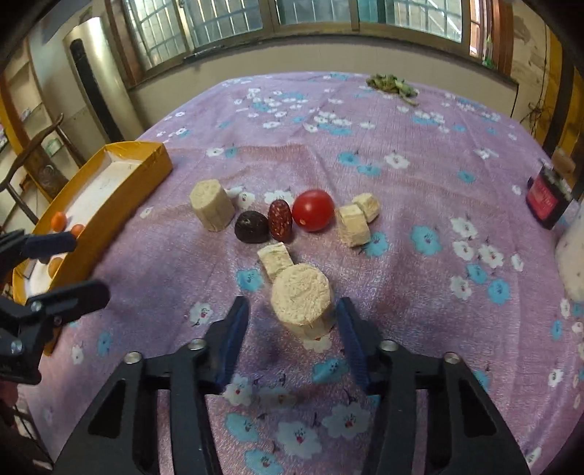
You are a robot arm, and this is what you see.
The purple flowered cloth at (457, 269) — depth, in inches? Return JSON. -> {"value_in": 5.1}
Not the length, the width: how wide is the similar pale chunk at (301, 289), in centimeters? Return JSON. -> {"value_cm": 3.2}
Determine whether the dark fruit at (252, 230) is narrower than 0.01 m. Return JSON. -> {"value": false}
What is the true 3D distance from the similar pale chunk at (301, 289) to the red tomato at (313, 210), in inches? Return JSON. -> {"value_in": 2.3}
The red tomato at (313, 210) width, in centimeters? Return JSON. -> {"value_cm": 3.0}
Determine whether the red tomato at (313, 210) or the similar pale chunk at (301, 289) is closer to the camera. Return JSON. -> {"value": "similar pale chunk"}
